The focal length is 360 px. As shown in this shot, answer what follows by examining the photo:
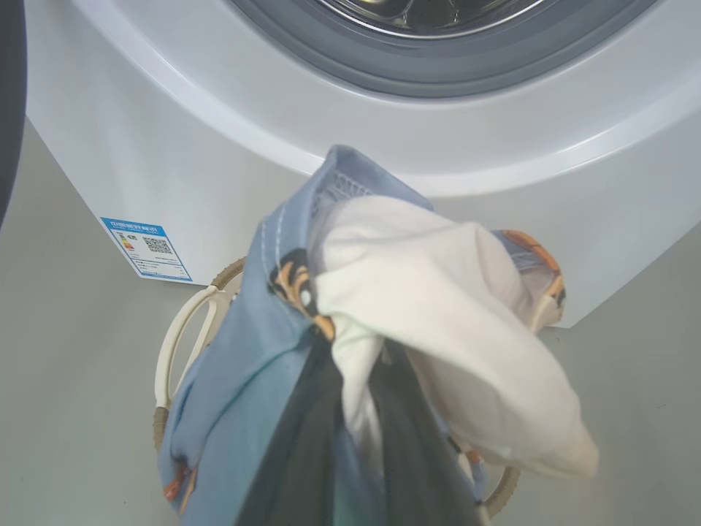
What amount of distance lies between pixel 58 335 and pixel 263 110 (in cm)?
38.2

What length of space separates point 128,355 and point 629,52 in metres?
0.538

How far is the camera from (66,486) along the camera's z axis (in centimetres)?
34.9

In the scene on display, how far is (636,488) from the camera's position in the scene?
370 millimetres

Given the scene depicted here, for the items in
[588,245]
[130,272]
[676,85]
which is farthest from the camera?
[130,272]

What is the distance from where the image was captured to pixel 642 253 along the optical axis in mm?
330

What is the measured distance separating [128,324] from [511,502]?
473mm

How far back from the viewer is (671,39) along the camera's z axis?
196mm

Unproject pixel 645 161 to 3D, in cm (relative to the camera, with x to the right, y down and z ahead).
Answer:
(21.6, -7.5, 24.9)

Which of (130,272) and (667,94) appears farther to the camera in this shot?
(130,272)

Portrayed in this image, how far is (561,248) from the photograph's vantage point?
336 millimetres

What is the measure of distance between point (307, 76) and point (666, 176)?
0.277 metres

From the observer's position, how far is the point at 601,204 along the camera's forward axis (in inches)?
11.32

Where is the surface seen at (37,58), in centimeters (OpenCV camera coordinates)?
(-21.1, -13.7, 23.7)

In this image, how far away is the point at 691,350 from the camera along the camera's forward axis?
470 mm

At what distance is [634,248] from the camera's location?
32.4 centimetres

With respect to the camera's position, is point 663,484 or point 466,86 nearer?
point 466,86

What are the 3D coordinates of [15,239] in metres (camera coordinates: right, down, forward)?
(-0.467, -0.032, 0.505)

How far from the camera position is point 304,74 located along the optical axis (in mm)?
244

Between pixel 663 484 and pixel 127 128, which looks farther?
pixel 663 484

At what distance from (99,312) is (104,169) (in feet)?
0.726

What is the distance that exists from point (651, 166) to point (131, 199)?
1.447 feet

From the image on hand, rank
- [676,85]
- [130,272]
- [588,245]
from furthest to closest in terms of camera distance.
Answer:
[130,272], [588,245], [676,85]
